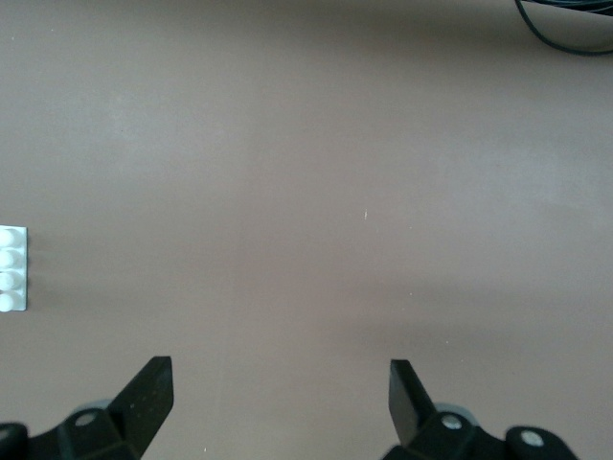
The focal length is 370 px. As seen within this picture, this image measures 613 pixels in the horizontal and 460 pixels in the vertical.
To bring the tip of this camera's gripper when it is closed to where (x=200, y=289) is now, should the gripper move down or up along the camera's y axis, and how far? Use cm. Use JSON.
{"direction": "down", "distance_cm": 3.0}

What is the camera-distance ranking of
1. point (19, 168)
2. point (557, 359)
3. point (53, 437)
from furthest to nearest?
point (557, 359), point (19, 168), point (53, 437)

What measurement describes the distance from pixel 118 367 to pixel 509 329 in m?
0.63

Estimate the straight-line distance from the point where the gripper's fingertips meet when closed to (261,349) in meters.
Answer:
0.44

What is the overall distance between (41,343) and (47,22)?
477 millimetres

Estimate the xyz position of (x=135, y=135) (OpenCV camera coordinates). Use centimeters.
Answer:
(-25.7, -14.2, 54.6)

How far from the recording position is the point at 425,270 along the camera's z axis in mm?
583

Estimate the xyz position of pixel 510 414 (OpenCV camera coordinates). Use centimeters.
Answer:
(33.6, 30.4, 61.1)

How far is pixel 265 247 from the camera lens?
569 millimetres

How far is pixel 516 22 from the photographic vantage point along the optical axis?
1.815 ft

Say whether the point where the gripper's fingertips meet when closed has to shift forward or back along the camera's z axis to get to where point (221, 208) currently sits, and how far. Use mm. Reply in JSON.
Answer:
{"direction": "forward", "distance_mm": 397}

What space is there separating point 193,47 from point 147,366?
0.52m

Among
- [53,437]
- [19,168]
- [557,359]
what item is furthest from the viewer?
[557,359]

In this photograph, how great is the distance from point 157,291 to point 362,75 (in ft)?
1.48

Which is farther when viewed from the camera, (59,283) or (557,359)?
(557,359)

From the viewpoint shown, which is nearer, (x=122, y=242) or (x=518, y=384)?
(x=122, y=242)

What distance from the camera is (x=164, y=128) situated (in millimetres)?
547

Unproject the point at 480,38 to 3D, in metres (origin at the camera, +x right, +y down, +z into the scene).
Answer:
(0.258, -0.290, 0.553)

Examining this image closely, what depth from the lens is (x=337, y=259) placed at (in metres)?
0.57

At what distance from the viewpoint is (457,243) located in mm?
581

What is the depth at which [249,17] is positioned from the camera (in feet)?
1.76

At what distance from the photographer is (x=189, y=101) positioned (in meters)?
0.55

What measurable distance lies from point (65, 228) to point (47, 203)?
0.147 ft

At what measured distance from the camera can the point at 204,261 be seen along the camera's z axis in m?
0.57

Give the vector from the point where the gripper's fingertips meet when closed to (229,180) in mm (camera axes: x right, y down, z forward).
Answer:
(-109, -136, 394)

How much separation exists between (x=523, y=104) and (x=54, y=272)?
763 mm

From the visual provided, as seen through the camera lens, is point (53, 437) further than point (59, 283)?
No
